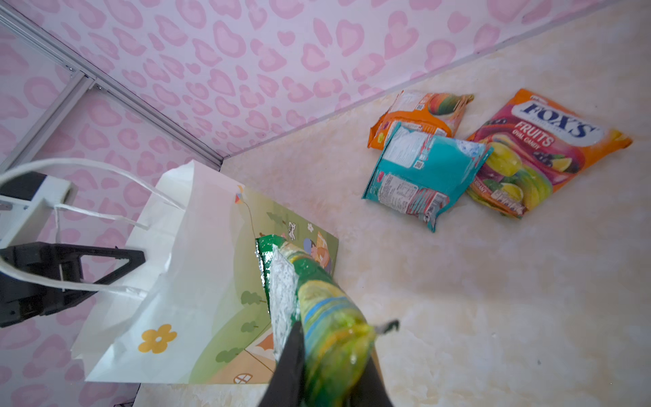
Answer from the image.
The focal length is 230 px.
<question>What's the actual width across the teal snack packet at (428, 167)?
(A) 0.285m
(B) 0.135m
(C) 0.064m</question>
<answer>(B)</answer>
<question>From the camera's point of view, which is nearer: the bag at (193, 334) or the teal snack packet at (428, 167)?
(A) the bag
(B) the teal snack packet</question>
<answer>(A)</answer>
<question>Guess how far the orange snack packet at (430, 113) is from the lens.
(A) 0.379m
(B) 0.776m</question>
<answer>(A)</answer>
